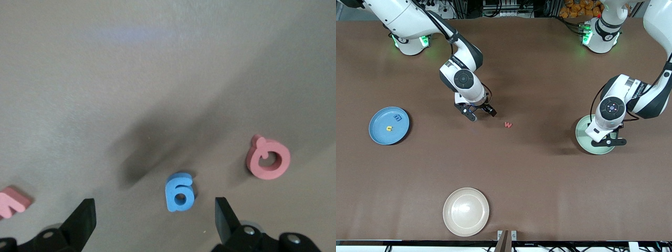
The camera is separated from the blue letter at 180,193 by 0.176 meters.
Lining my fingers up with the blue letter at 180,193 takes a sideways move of 0.021 meters to the right.
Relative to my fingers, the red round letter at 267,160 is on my right.
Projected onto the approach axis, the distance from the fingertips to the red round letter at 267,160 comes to 0.007 meters.
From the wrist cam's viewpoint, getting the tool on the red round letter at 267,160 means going up.
